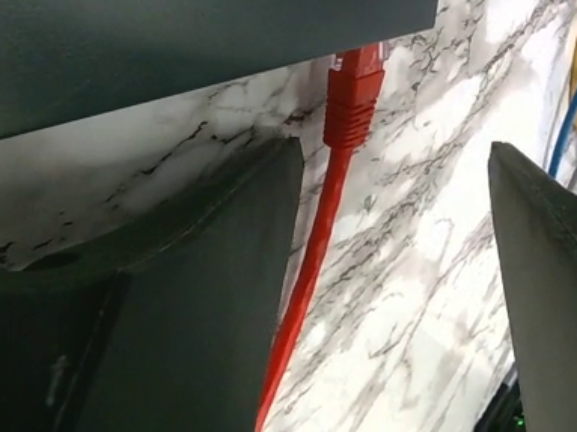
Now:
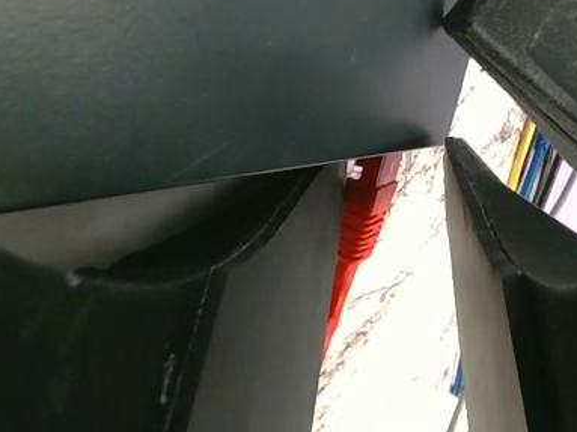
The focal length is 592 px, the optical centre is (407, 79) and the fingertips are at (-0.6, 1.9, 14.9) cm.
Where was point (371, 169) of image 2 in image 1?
[349, 60]
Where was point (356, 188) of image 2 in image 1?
[337, 80]
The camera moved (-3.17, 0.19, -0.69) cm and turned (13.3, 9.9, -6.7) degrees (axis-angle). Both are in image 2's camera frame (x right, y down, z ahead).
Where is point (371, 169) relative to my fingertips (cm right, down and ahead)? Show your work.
Same point in image 1: (349, 60)
Lens distortion: small
With the camera's turn undone = (349, 60) rotated by (-13.3, -9.9, 6.7) degrees = (235, 187)
Parallax in x = 235 − 371 = -136 px
Pixels from centre = 235 − 407 = -172 px
Depth = (focal length × move right − pixels from centre × move ahead) / parallax = (592 × (-3.17) − (-172) × (-0.69)) / (-136) = (-1876.64 − 118.68) / (-136) = -1995.32 / (-136) = 14.7 cm
Right of the camera = (x − centre x) × depth / focal length = (371 − 407) × 14.7 / 592 = -0.9 cm
Down from the camera = (y − centre y) × depth / focal length = (169 − 79) × 14.7 / 592 = 2.2 cm
Offset = (right, down, depth) − fingertips = (-0.9, 2.2, 14.7) − (-0.6, 1.9, 14.9) = (-0.3, 0.3, -0.2) cm
Between the fingers? yes
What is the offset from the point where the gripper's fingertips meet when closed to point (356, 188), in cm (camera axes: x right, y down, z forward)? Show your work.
Same point in image 1: (337, 80)
Lens distortion: small
With the camera's turn undone = (337, 80) rotated by (-13.3, -9.9, 6.7) degrees = (218, 208)
Parallax in x = 218 − 356 = -138 px
Pixels from centre = 218 − 407 = -189 px
Depth = (focal length × move right − pixels from centre × move ahead) / parallax = (592 × (-3.17) − (-189) × (-0.69)) / (-138) = (-1876.64 − 130.41) / (-138) = -2007.05 / (-138) = 14.5 cm
Right of the camera = (x − centre x) × depth / focal length = (356 − 407) × 14.5 / 592 = -1.2 cm
Down from the camera = (y − centre y) × depth / focal length = (188 − 79) × 14.5 / 592 = 2.7 cm
Offset = (right, down, depth) − fingertips = (-1.2, 2.7, 14.5) − (-0.6, 1.9, 14.9) = (-0.6, 0.8, -0.4) cm
Between the fingers? yes
